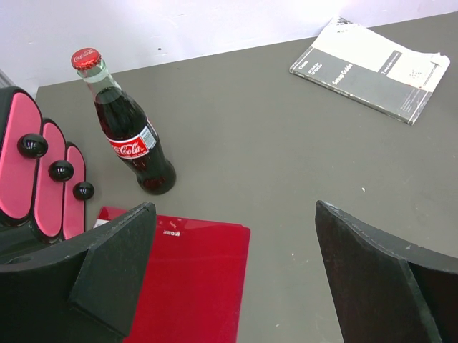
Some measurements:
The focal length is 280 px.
width of the Coca-Cola bottle?
That'd be about 52 mm.
How far back from the lens is the Coca-Cola bottle?
About 329 mm.
What's the 3D distance the Coca-Cola bottle @ (127,129) to the red folder @ (193,279)?
The distance is about 217 mm.
